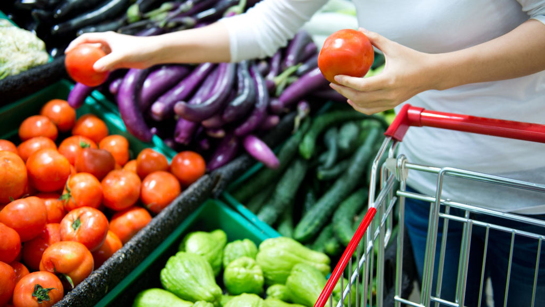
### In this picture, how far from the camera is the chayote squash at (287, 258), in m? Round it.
1.08

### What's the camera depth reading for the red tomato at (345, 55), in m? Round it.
0.77

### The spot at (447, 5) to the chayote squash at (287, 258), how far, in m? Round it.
0.50

